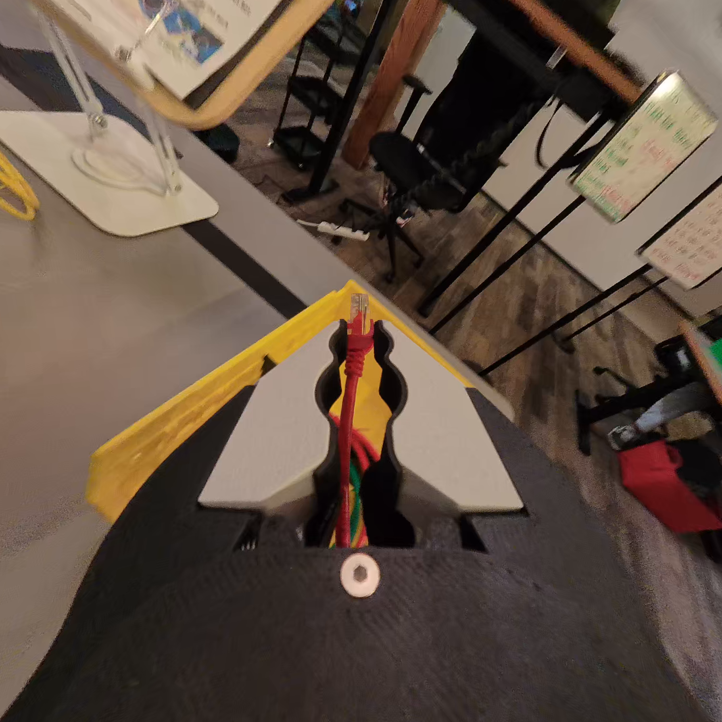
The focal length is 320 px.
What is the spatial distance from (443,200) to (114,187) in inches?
59.02

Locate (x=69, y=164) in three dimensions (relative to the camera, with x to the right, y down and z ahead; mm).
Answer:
(-362, -244, 389)

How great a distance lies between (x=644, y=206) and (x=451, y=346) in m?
3.185

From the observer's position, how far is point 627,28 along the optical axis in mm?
2705

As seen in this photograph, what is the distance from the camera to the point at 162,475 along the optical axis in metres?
0.069

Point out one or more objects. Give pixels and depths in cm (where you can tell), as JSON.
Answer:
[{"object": "chair", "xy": [410, 173], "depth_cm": 157.5}, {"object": "yellow bin", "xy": [208, 391], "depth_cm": 23.4}, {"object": "red ethernet cord", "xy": [350, 408]}]

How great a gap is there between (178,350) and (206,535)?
0.325 meters

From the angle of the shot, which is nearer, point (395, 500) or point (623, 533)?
point (395, 500)

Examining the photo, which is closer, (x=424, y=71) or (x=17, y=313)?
(x=17, y=313)

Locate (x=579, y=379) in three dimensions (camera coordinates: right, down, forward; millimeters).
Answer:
(1670, 143, 2459)

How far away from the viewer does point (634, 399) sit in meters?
1.885

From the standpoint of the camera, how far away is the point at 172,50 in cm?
27.7

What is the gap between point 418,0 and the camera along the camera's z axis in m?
1.853

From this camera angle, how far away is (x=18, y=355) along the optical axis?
267 millimetres

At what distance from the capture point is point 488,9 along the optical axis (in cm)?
110.8

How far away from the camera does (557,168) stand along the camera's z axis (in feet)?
4.786

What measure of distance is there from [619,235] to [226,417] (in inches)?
186.51

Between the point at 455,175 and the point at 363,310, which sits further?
the point at 455,175
